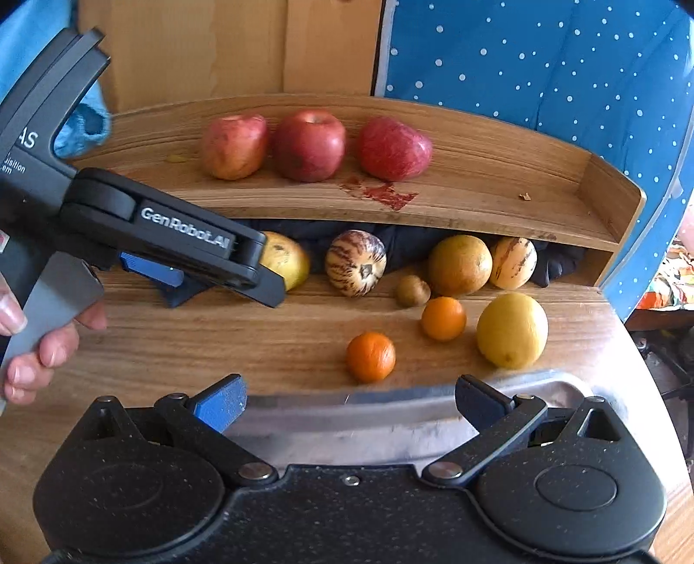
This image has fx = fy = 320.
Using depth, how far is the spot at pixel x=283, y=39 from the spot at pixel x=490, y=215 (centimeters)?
They're about 26.6 centimeters apart.
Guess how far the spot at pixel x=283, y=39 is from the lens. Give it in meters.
Its depth is about 0.239 meters.
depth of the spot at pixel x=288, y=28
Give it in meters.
Estimated at 0.230 meters.
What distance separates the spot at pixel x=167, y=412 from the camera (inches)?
Close to 3.0 inches.
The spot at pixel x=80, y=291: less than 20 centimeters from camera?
Yes.
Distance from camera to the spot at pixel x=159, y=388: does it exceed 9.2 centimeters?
Yes.
